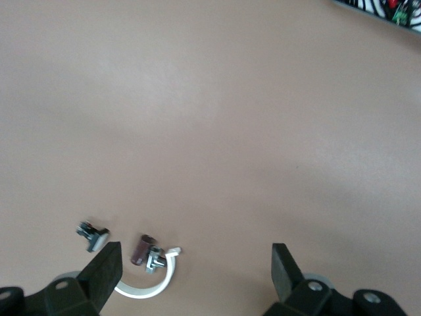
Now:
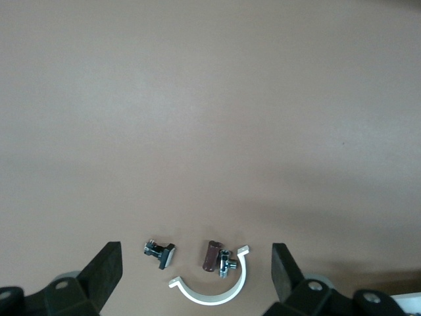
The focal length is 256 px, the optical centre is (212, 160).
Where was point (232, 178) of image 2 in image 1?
[177, 178]
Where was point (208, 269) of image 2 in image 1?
[135, 262]
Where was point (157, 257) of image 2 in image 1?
[87, 238]
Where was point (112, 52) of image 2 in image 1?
[81, 22]
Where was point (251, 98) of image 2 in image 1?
[212, 100]
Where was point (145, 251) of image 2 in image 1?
[78, 231]
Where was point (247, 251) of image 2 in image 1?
[177, 253]
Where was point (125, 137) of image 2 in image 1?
[79, 113]
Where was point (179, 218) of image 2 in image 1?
[118, 206]
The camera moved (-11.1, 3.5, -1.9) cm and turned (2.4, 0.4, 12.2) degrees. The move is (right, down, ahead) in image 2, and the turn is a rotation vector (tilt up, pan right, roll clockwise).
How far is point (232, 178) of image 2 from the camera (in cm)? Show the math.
Same point in image 1: (177, 178)
Lens distortion: small
With the camera's turn undone = (177, 178) rotated by (-2.4, -0.4, -12.2) degrees = (181, 196)
Disparity in x = 181 - 232 = -51 px
Pixels from centre = 181 - 212 = -31 px
Depth = (focal length * move right - pixels from centre * move ahead) / disparity = (256 * (-11.1) - (-31) * (-1.9)) / (-51) = (-2841.6 - 58.9) / (-51) = -2900.5 / (-51) = 56.9 cm
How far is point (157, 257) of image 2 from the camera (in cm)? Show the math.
Same point in image 1: (87, 238)
Lens distortion: small
With the camera's turn undone = (87, 238) rotated by (-2.4, -0.4, -12.2) degrees = (104, 276)
Disparity in x = 104 - 157 = -53 px
Pixels from centre = 104 - 212 = -108 px
Depth = (focal length * move right - pixels from centre * move ahead) / disparity = (256 * (-11.1) - (-108) * (-1.9)) / (-53) = (-2841.6 - 205.2) / (-53) = -3046.8 / (-53) = 57.5 cm
